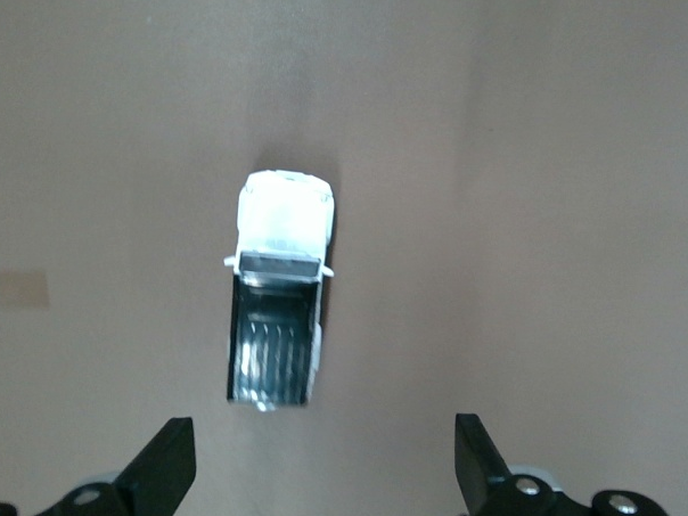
[request] In terms of distance to the camera, which is greater: the surface at <655, 207> or the jeep? Not visible? Then just say NOT_FOUND.
[reply] The surface at <655, 207>.
[request] Between the surface at <596, 471> and the surface at <529, 396>, what's the distance?
[reply] 3.4 inches.
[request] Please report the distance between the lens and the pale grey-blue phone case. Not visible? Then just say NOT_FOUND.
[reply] NOT_FOUND
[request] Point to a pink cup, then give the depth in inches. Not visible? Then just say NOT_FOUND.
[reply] NOT_FOUND
[request] depth from camera for the surface at <530, 182>
[reply] 10.6 inches.
